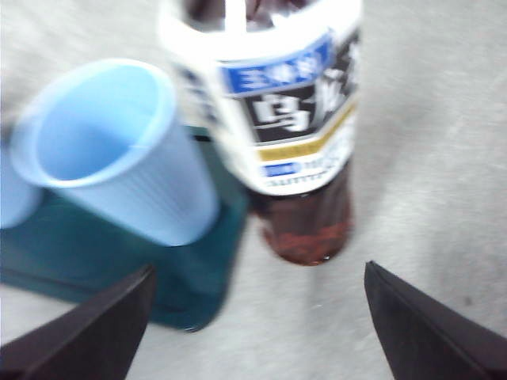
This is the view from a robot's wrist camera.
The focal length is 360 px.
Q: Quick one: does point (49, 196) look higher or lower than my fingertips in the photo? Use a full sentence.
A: In the photo, point (49, 196) appears higher than the fingertips.
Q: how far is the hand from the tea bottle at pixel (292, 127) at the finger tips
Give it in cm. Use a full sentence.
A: From the fingertips, the distance to the tea bottle at pixel (292, 127) comes to 5.1 cm.
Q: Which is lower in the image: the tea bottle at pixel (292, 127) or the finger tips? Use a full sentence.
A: The finger tips are lower in the image.
